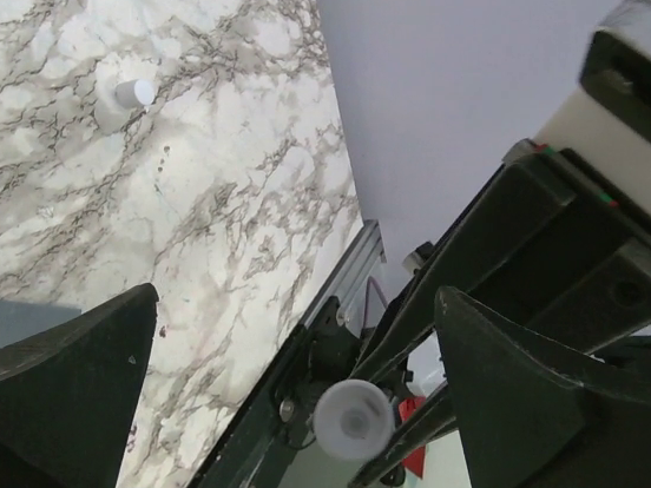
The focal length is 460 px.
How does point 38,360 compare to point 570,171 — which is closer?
point 38,360

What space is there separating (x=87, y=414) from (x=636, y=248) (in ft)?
0.509

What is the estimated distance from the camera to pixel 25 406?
8.0 centimetres

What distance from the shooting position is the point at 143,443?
14.67 inches

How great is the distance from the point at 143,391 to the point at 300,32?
477 mm

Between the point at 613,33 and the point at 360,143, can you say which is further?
the point at 360,143

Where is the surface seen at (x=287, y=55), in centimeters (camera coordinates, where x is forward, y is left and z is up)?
(57.3, 4.8, 23.6)

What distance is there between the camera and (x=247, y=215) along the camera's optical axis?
19.67 inches

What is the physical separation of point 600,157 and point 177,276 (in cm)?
34.1

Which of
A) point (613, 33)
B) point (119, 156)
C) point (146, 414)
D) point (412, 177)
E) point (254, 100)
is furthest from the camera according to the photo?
point (412, 177)

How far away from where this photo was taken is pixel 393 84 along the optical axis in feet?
2.282

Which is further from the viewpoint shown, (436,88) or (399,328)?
(436,88)

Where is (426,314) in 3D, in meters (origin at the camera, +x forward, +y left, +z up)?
(0.167, -0.036, -0.025)

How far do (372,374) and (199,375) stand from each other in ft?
1.007

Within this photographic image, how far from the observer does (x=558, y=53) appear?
594 millimetres

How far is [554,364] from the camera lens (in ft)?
0.282

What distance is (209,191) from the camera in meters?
0.444

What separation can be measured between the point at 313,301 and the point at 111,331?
1.744 ft

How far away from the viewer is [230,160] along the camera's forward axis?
1.551 ft

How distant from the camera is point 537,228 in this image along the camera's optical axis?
148mm

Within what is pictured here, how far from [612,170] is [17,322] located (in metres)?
0.319

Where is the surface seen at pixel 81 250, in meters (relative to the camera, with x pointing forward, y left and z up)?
(0.321, 0.172, -0.005)

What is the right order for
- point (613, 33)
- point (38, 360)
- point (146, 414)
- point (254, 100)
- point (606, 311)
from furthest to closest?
1. point (254, 100)
2. point (146, 414)
3. point (606, 311)
4. point (613, 33)
5. point (38, 360)
